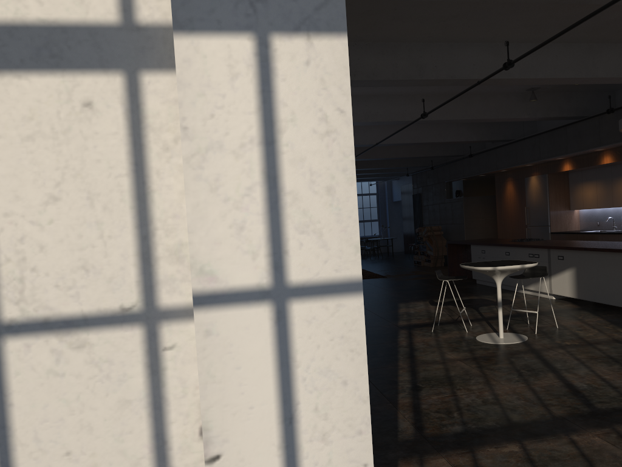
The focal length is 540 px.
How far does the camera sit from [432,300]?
10.2 m

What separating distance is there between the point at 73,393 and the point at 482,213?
16099mm

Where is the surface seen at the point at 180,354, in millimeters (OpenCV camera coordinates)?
(-388, 276, 1362)

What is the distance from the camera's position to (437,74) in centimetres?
742

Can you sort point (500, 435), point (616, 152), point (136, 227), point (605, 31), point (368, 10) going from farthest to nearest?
point (616, 152) > point (605, 31) > point (368, 10) > point (500, 435) > point (136, 227)

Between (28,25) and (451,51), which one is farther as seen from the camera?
(451,51)

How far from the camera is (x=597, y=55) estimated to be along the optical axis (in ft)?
25.9

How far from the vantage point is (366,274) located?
52.3 feet

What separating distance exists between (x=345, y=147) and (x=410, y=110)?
9.52 m

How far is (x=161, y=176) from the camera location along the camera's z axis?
52.9 inches

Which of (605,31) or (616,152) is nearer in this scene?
(605,31)

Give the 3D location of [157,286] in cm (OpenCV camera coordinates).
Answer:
(-44, 10, 135)

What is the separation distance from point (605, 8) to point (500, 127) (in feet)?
30.7

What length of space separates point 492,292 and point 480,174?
528cm

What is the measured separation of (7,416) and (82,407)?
17cm

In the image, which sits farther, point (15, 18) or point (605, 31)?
point (605, 31)

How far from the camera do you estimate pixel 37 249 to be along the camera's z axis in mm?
1291

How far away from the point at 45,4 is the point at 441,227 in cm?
1738

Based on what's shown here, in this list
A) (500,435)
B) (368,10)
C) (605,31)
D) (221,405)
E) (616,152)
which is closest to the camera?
(221,405)

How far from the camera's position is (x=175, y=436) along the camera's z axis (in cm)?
137

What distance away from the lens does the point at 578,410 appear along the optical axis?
13.7ft

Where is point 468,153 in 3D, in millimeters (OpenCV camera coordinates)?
(4215, -2869, 16839)

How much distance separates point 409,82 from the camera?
24.6 ft
